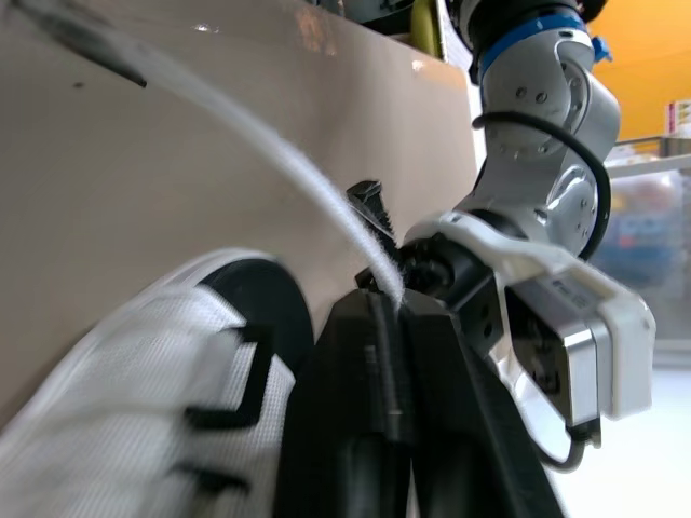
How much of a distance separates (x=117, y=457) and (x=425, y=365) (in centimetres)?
6.4

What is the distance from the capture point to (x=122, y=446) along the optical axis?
8.4 cm

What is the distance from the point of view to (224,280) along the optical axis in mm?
145

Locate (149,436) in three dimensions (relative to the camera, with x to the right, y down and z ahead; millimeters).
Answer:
(-40, 35, 85)

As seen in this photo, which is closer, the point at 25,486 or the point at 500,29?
the point at 25,486

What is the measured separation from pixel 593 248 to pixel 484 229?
0.237 ft

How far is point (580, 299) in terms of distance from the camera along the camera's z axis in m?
0.128

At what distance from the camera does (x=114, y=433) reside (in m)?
0.086

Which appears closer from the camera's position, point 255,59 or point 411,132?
point 255,59

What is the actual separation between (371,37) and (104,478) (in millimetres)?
308

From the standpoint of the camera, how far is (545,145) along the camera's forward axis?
0.193m

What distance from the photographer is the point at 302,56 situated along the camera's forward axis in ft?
0.718

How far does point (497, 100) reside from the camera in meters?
0.214

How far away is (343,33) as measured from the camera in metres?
0.265

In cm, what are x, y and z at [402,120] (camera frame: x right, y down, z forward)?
(4.7, -11.8, 35.0)

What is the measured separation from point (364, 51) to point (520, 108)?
13.4 centimetres

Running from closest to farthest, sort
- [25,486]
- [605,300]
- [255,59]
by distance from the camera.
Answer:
1. [25,486]
2. [605,300]
3. [255,59]

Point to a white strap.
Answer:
(259, 128)
